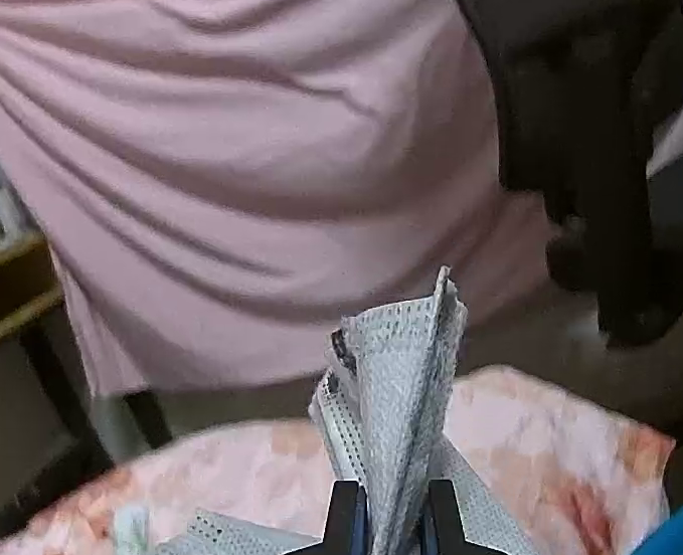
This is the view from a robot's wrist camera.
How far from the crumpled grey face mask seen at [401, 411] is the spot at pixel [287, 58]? 0.983 m
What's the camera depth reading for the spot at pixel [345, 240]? 1.081 m
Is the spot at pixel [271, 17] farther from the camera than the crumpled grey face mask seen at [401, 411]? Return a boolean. True
